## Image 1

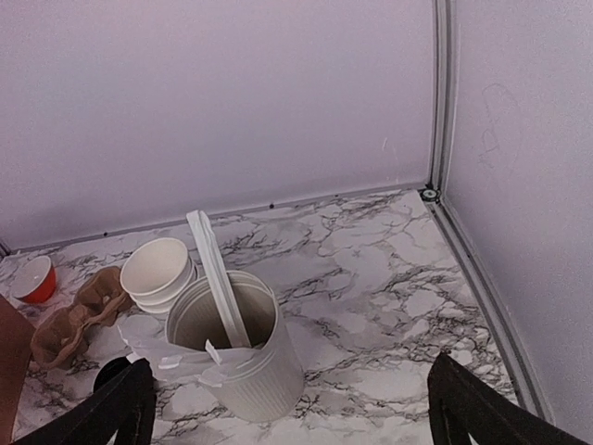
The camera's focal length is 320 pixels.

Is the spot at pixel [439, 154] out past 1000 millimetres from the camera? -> no
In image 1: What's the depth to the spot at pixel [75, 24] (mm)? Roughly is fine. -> 399 millimetres
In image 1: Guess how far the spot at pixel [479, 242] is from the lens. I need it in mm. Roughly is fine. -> 486 millimetres
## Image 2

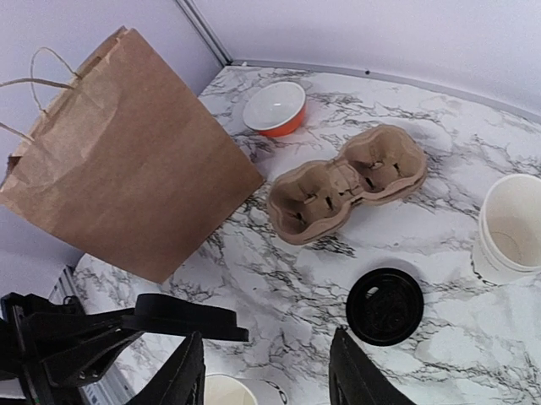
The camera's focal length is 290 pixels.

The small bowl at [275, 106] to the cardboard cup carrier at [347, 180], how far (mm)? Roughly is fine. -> 245 millimetres
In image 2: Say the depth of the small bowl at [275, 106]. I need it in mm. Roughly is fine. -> 518 millimetres
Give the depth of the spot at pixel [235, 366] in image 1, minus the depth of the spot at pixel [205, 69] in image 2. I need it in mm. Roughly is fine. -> -556 millimetres
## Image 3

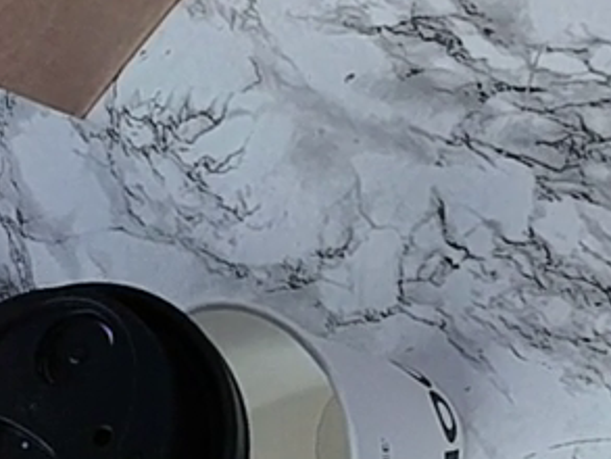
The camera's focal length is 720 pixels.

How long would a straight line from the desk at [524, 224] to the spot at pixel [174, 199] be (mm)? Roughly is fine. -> 180 millimetres
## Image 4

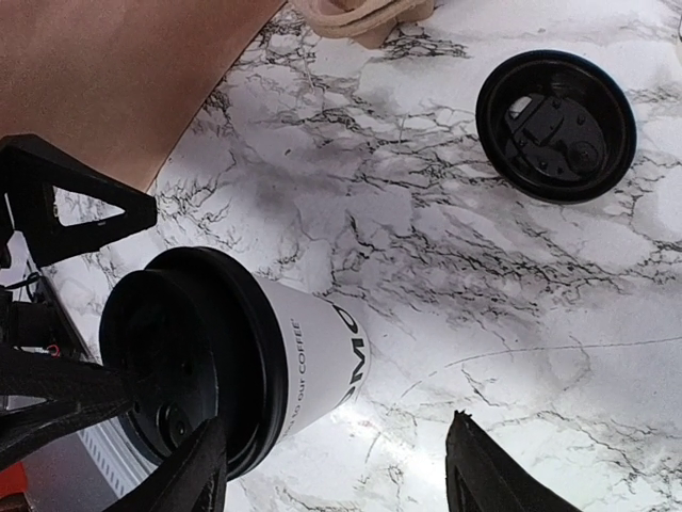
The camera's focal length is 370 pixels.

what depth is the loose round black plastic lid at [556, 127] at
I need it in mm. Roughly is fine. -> 169 millimetres
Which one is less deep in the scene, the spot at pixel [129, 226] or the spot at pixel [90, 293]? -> the spot at pixel [129, 226]
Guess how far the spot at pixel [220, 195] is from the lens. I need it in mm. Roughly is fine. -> 285 millimetres
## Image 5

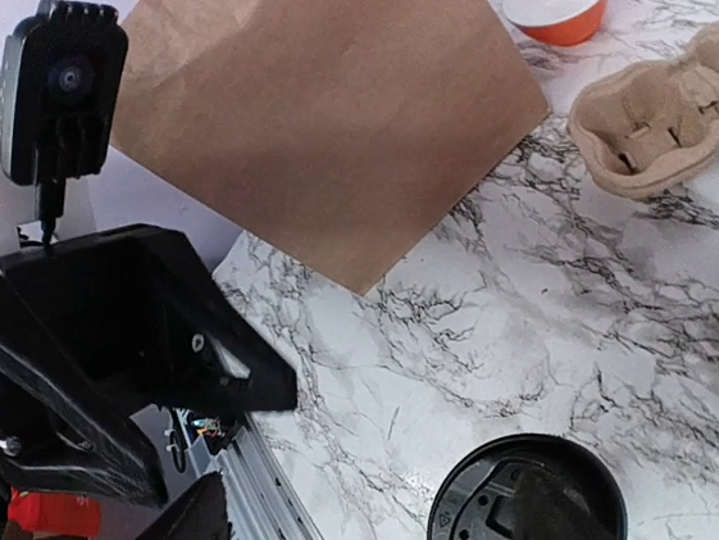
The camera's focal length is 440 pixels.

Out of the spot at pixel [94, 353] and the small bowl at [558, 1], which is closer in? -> the spot at pixel [94, 353]
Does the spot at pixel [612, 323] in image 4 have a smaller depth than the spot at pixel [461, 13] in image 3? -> yes
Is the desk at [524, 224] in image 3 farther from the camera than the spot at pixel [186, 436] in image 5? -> no
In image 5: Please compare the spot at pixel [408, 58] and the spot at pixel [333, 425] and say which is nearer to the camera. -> the spot at pixel [408, 58]
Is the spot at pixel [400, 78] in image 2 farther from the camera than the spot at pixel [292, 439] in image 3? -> yes
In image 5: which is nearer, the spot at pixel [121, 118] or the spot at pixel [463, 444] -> the spot at pixel [121, 118]
